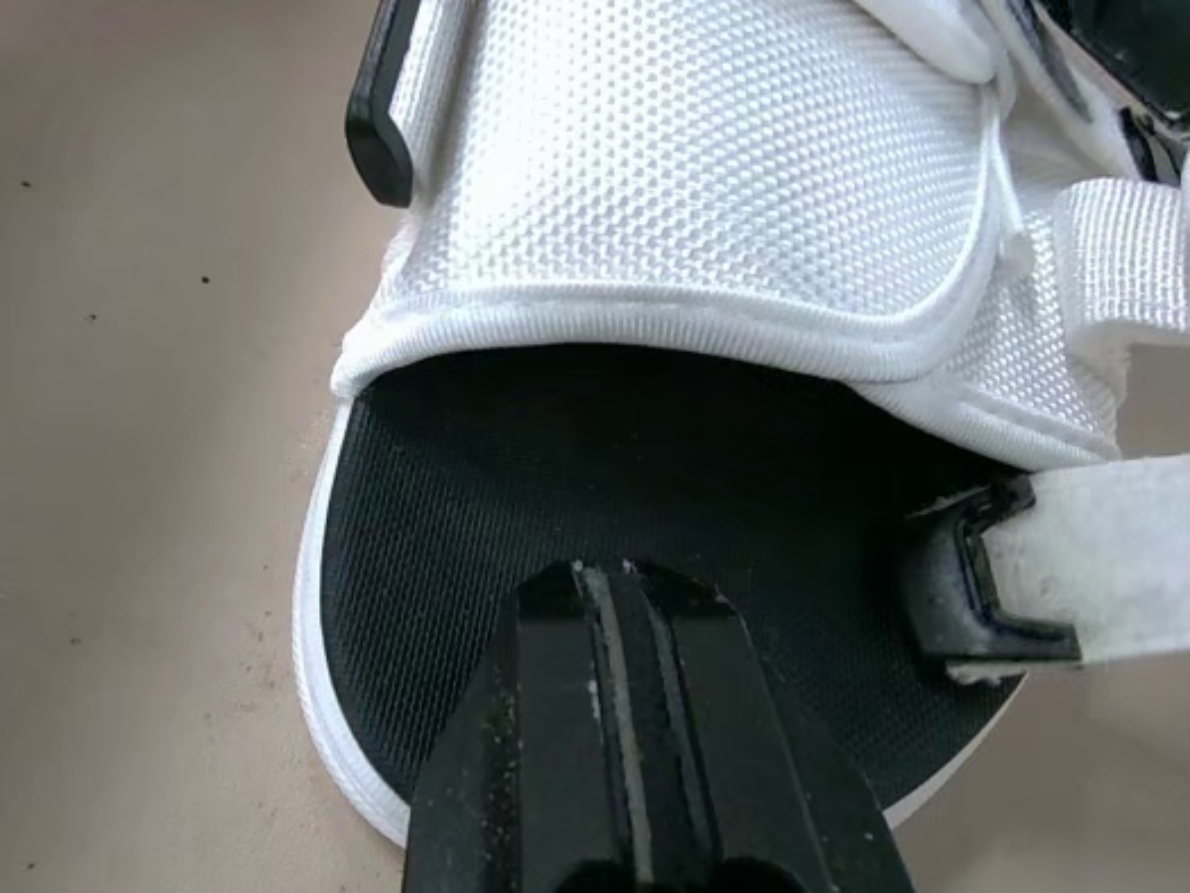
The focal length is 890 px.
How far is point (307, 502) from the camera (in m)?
0.13
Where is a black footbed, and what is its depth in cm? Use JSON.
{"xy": [495, 465], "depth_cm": 10.6}
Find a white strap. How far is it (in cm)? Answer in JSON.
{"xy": [1129, 551], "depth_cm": 10.1}
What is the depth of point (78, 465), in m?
0.12
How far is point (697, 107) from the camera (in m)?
0.09
